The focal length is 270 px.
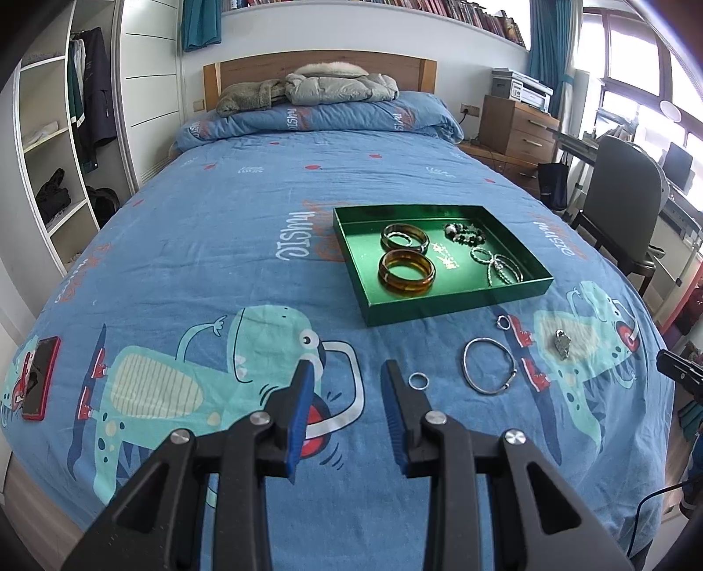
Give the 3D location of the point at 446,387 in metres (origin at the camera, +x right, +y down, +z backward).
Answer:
(0.100, 0.093, -0.250)

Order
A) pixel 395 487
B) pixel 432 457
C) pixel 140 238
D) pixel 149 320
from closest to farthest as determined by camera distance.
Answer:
pixel 432 457, pixel 395 487, pixel 149 320, pixel 140 238

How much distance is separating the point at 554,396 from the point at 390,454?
8.13 inches

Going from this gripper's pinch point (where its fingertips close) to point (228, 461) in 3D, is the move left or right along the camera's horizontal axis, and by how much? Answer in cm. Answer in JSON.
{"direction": "left", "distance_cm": 3.2}

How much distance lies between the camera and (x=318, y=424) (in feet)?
0.735

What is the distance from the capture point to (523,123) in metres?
1.275

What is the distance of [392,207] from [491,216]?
0.199m

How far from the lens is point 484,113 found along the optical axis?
5.060 ft

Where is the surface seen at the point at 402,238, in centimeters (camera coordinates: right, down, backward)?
(8.7, -9.3, -42.1)

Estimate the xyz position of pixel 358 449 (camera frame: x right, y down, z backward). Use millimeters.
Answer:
(9, 134, -209)

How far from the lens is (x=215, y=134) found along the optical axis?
107.3 centimetres

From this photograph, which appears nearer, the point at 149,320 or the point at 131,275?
the point at 149,320

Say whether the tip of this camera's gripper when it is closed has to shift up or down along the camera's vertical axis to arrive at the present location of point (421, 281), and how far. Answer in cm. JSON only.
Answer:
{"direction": "up", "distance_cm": 5.3}

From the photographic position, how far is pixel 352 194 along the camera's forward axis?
54.7 cm

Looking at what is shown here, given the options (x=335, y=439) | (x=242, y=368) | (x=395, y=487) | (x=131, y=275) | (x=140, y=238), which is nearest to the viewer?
(x=395, y=487)

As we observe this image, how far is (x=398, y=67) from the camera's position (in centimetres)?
129.7

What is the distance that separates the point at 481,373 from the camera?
259 mm

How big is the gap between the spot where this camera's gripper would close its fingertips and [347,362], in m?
0.143

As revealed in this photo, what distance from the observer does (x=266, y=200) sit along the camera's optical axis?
0.525 m

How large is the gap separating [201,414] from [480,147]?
6.765 feet

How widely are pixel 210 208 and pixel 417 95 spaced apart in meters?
1.453

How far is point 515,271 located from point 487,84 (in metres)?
2.060

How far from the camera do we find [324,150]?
84.9cm

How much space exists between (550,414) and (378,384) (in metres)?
0.205

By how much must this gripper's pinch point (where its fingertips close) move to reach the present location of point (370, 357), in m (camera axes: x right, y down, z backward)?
(0.023, 0.029, -0.144)

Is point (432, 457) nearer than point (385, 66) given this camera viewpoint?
Yes

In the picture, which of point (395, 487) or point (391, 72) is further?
point (391, 72)
